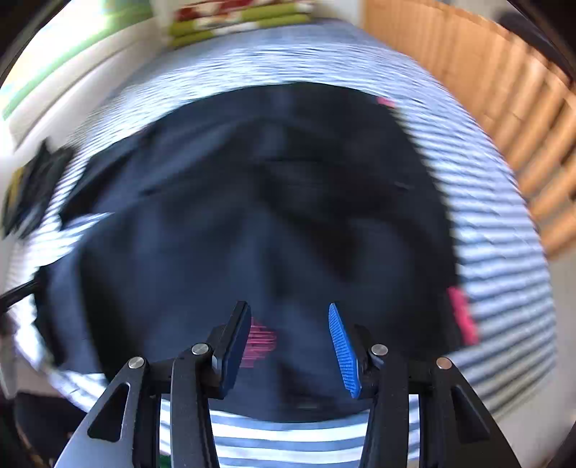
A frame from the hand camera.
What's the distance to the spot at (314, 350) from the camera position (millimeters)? About 158 mm from the camera.
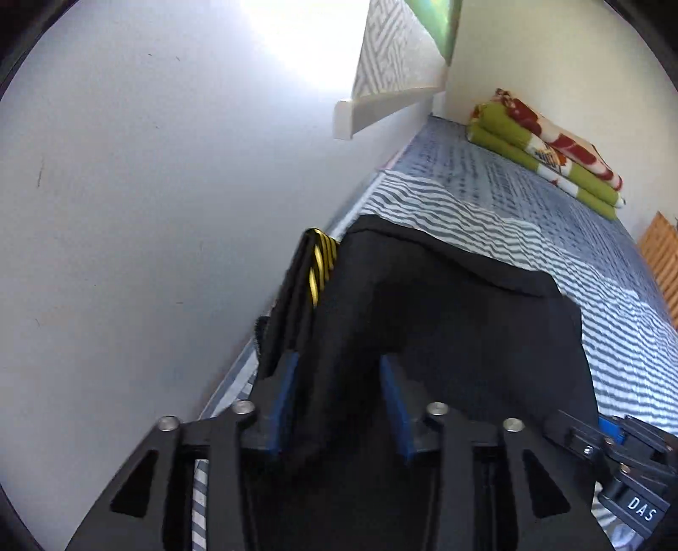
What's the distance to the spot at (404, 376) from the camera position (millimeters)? About 95 mm from the camera.
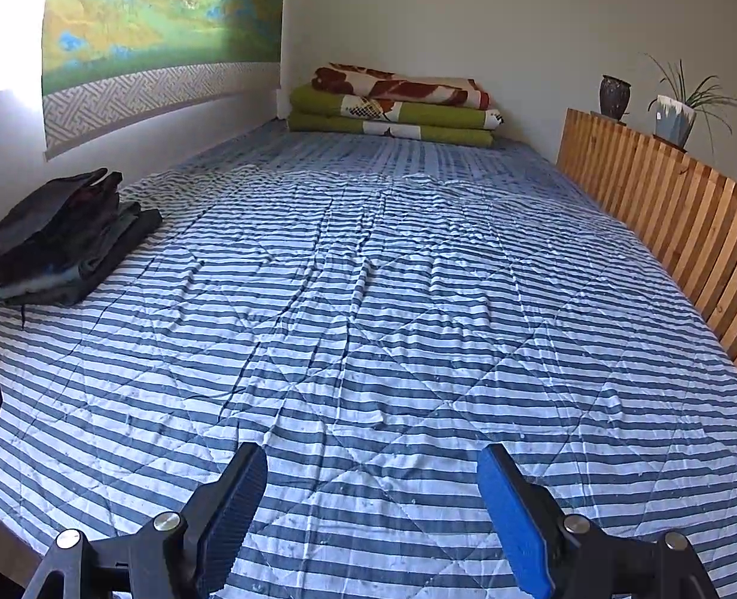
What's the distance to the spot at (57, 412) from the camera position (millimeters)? About 276 mm from the camera.
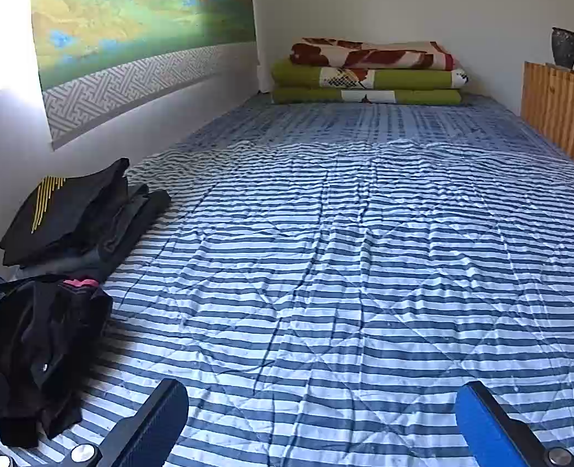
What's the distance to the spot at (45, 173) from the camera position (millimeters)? About 662 mm from the camera.
